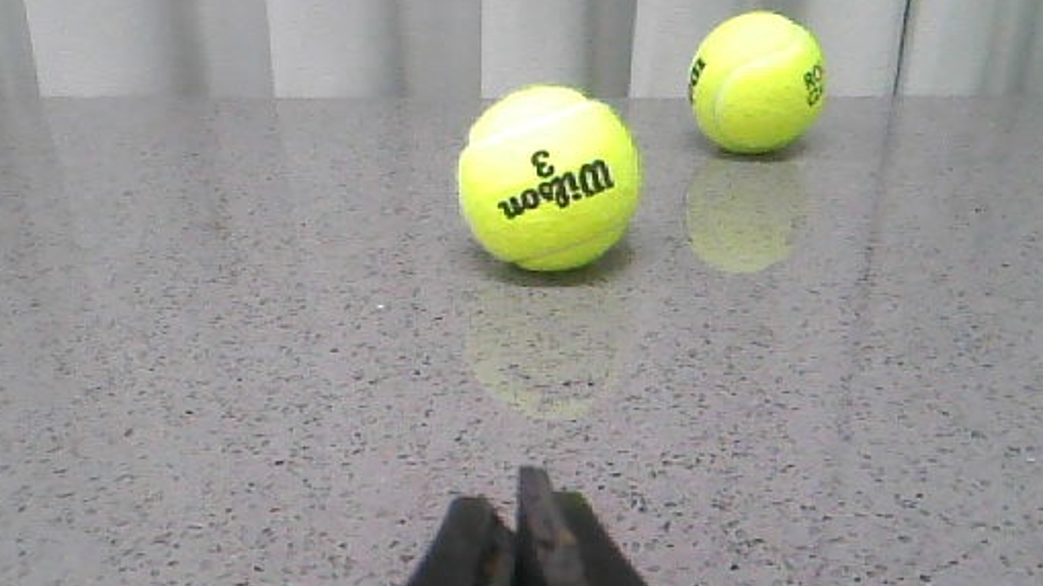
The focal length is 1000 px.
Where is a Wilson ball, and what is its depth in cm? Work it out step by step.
Pixel: (548, 173)
Endpoints: (457, 178), (640, 178)
Apparent size = 640 − 457 = 183 px
Real size ≈ 6.8 cm
Distance = focal length × real size / apparent size = 1000 × 6.8 / 183 = 37.2 cm
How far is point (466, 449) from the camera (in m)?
0.281
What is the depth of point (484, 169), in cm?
36.5
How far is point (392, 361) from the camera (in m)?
0.330
